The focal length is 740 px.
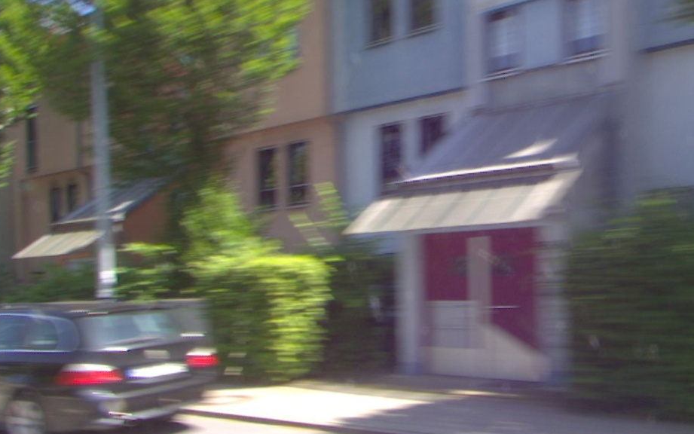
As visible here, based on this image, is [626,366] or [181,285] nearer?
[626,366]

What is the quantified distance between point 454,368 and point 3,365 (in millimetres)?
5858

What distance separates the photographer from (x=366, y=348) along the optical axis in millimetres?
12774

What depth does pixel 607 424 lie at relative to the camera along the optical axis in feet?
23.9

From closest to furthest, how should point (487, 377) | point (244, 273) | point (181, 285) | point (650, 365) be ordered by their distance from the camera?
point (650, 365)
point (487, 377)
point (244, 273)
point (181, 285)

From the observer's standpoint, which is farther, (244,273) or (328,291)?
(328,291)

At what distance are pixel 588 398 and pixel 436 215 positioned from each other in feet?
12.8

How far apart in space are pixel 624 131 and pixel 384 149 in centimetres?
624

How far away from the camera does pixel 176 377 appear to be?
27.9 ft

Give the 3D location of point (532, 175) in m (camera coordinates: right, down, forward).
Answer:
(2.60, -0.57, 10.18)

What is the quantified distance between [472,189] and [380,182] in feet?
18.4

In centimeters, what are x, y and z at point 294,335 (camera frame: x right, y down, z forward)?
(-77, 175, 1152)

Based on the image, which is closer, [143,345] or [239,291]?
[143,345]

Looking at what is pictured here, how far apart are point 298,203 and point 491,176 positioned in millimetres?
8576

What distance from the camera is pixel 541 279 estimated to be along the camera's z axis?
1013 centimetres

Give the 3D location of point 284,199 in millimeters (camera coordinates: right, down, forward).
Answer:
(-1434, -395, 18655)

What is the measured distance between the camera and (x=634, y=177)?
38.0 ft

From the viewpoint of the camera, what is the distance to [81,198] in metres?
25.8

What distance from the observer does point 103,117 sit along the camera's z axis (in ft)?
44.4

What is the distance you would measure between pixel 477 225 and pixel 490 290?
95 centimetres

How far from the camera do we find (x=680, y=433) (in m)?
6.73

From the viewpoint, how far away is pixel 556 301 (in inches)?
317

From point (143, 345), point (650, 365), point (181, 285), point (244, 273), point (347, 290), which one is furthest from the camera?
point (181, 285)
